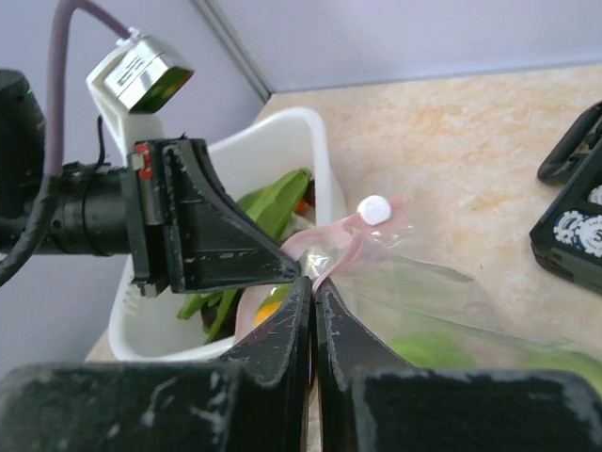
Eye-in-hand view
The surface at (x=11, y=46) is how far from the camera? (in meters)
Roughly 0.639 meters.
How far is the surface at (x=11, y=46) to the surface at (x=444, y=182)? (in meters)
Roughly 0.676 meters.
If I'm looking through this camera, how far away is the surface at (x=557, y=296)? (in meters)
Roughly 0.389 meters.
Need depth of the surface at (x=146, y=69) from the camera. (in meters)
Roughly 0.240 meters.
I'm checking: the surface at (x=273, y=32) further than 0.6 meters from the camera? (Y/N)
Y.
What's the spatial distance between the surface at (x=472, y=148) and the surface at (x=273, y=32)? (in meters)
Roughly 0.499 meters.
Find the distance between the surface at (x=472, y=148) and the camera. (in meters)
Roughly 0.558 meters.
